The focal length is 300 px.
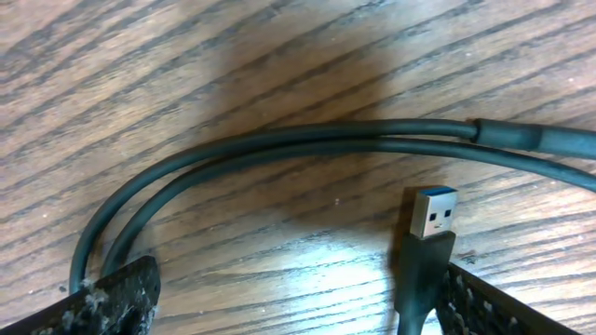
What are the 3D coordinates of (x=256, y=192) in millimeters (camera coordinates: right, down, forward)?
(-12, 7, 89)

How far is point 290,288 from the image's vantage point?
0.100 metres

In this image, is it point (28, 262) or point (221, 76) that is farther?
point (28, 262)

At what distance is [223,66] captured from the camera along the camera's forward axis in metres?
0.077

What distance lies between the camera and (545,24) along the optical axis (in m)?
0.071

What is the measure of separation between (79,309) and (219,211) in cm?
4.0

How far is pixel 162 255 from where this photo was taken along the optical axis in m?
0.097

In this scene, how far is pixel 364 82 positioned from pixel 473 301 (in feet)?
0.200

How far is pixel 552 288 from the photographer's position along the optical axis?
0.096 m

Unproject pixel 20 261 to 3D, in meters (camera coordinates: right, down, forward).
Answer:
(-0.093, 0.031, 0.100)

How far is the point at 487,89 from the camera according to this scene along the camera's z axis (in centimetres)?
7.7

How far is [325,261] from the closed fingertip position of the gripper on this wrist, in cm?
1.0

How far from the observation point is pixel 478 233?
9.1cm

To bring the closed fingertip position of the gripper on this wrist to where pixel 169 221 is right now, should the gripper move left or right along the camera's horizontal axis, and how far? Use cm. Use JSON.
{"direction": "left", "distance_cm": 3.9}

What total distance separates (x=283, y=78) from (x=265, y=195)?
33mm

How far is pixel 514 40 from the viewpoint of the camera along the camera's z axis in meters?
0.073

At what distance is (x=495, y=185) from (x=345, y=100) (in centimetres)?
5.0

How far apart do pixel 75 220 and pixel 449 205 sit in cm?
11.2

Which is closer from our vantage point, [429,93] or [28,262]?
[429,93]

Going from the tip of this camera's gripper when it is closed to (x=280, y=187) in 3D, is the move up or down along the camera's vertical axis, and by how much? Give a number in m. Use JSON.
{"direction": "up", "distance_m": 0.028}

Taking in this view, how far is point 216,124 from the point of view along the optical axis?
8.2 cm

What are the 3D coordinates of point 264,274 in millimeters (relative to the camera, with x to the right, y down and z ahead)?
(-11, 34, 98)

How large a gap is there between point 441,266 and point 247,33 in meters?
0.083

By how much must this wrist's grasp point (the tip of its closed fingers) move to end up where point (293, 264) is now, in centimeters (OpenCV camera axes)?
(-0.1, -0.3, 0.1)
